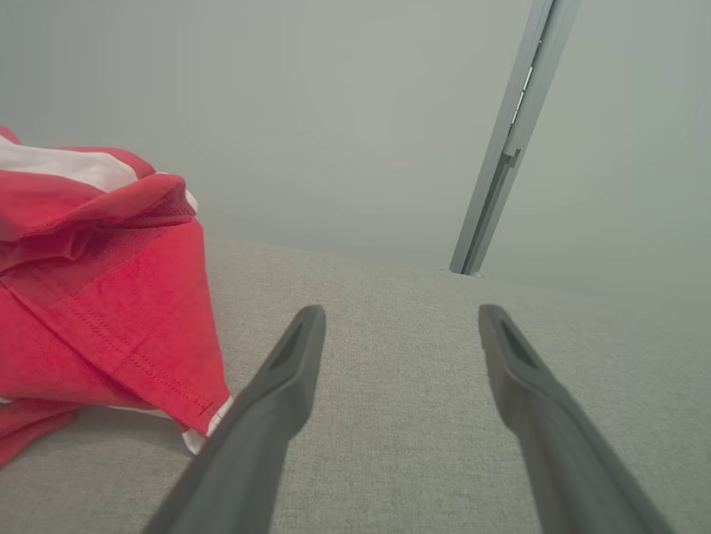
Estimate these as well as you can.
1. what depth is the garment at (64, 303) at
7.9 in.
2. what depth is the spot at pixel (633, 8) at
22.5 in.
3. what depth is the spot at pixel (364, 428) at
9.3 in.
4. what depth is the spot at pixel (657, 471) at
9.1 in.
